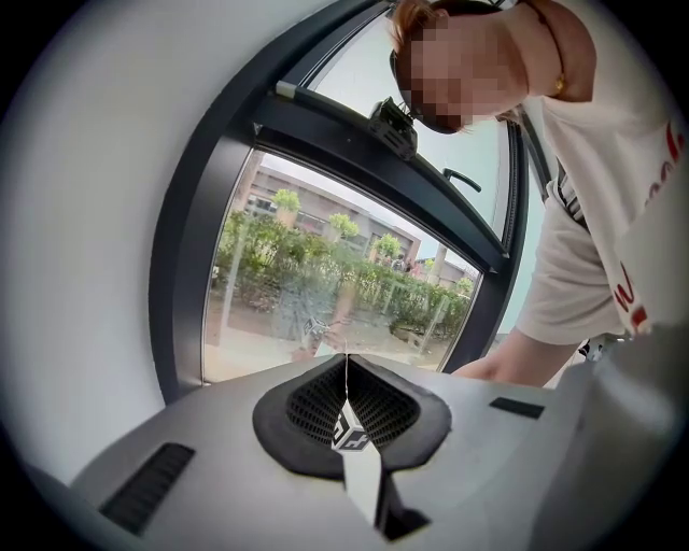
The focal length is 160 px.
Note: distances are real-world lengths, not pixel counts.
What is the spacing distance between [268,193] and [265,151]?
3.43 inches

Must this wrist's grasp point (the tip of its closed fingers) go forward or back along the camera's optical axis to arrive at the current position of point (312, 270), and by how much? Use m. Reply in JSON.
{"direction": "forward", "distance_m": 0.253}

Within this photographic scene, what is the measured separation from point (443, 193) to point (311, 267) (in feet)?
1.15

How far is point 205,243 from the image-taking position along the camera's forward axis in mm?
215

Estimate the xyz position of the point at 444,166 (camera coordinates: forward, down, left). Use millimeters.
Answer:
(381, -304, -282)

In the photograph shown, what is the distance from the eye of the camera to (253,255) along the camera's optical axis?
309mm

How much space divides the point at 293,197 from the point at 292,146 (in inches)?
3.92

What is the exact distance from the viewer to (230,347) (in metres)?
0.32

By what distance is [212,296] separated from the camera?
11.22 inches

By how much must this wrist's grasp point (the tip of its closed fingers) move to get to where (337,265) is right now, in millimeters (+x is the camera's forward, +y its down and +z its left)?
(270, -67, 29)

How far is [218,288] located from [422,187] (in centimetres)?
48.2

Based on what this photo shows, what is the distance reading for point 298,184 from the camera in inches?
12.16

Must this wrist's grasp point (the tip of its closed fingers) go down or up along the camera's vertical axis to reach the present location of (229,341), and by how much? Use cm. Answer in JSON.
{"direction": "down", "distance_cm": 11.5}

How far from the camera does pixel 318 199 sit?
0.33 m

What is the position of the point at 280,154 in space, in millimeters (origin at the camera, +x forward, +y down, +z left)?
(268, -231, 131)

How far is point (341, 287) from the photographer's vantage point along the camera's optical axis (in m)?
0.40

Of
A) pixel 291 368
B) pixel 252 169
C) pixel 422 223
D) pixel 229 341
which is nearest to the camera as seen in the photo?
pixel 291 368

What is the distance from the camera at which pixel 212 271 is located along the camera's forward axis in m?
0.27

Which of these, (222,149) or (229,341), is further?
(229,341)

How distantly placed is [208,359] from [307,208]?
1.445 feet

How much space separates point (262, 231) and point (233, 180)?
114 mm

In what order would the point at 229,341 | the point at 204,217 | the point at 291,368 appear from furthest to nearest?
the point at 229,341 → the point at 204,217 → the point at 291,368

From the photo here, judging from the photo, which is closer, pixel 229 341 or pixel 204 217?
pixel 204 217

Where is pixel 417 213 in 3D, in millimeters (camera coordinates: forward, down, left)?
(360, -138, -169)

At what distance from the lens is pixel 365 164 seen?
25.5 centimetres

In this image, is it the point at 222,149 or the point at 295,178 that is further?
the point at 295,178

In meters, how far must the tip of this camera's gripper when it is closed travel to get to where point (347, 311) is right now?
0.31
